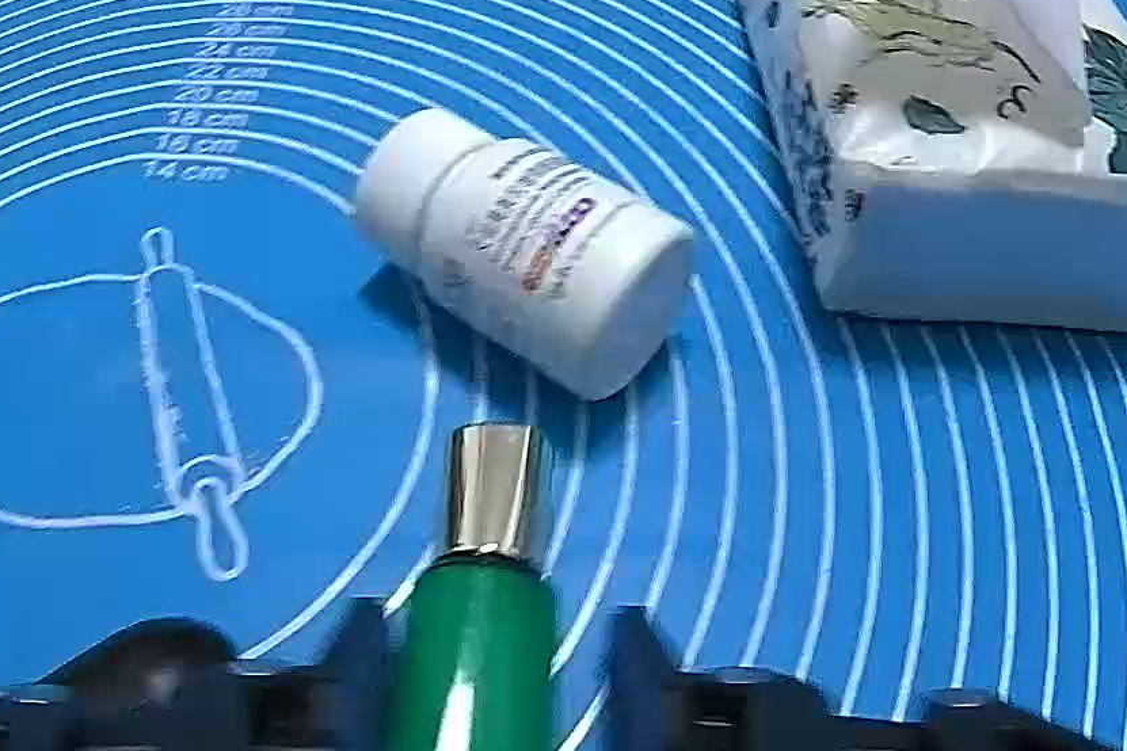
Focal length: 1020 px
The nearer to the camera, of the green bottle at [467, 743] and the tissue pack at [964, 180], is the green bottle.
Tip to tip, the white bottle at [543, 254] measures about 6.5 centimeters.
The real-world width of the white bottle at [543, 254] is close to 3.4 centimeters.
